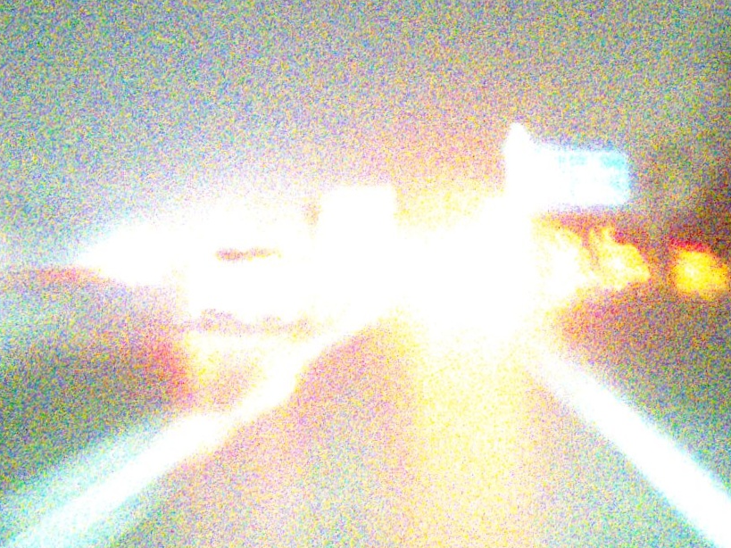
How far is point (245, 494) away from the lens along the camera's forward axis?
31.0ft

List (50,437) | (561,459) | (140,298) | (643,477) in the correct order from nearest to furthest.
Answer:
1. (643,477)
2. (561,459)
3. (50,437)
4. (140,298)

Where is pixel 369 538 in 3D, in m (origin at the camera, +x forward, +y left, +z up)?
(7.88, -0.02, -1.37)

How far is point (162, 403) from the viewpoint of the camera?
580 inches

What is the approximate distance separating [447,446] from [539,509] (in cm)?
292

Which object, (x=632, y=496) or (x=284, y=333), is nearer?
(x=632, y=496)

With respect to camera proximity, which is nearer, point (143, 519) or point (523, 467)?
point (143, 519)

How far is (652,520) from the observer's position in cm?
840

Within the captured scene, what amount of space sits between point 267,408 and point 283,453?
3344 millimetres

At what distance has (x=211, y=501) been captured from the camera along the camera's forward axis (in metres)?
9.23

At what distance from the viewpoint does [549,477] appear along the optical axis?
9.98 metres

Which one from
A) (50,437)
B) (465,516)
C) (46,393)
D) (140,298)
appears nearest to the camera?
(465,516)

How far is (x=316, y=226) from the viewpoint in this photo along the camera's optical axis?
192 feet

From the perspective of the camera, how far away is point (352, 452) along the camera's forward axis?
439 inches

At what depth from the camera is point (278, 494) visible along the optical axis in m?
9.43

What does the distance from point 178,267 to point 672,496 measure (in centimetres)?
1857

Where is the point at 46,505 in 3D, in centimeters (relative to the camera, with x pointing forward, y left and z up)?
(884, 190, -132)

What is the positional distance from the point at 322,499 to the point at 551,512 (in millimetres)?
1519

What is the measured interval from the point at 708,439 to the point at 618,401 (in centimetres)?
290

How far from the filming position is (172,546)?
305 inches

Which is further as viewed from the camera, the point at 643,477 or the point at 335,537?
the point at 643,477

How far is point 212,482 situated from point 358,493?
111 cm

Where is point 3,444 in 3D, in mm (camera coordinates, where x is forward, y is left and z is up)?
(11885, 2903, -1305)
